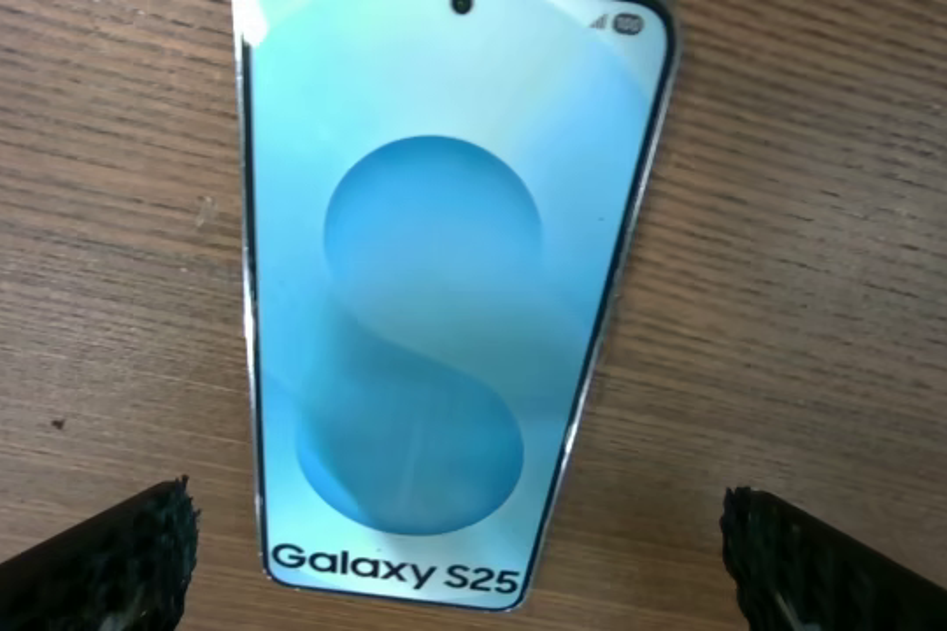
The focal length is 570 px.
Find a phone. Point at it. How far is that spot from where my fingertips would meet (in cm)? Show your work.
Where the fingertips would meet: at (465, 518), depth ≈ 9.5 cm
Phone: at (453, 116), depth ≈ 9.6 cm
Forward = object depth - fingertip depth = 9.6 - 9.5 = 0.1 cm
Right of the fingertips ≈ -0.2 cm
Down from the fingertips ≈ -6.8 cm
Total distance = √(forward² + right² + down²) = √(0.1² + (-0.2)² + (-6.8)²) = 6.8 cm
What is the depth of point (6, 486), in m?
0.143
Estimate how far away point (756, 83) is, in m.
0.102
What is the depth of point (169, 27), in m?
0.097
